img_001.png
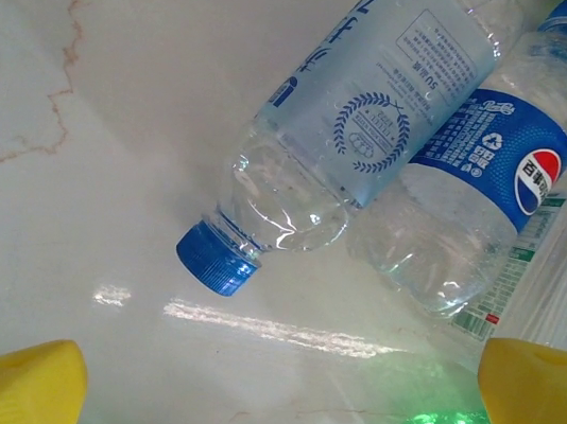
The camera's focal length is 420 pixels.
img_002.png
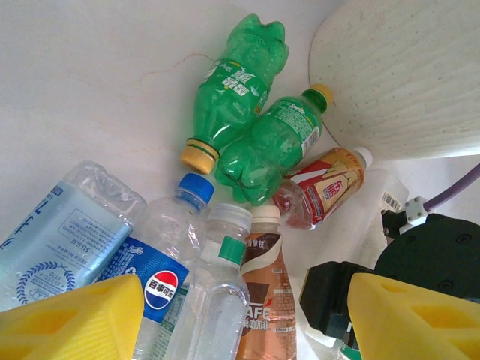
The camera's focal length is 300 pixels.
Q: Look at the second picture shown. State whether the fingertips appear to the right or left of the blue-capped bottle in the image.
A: right
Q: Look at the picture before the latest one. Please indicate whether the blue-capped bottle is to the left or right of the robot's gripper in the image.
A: right
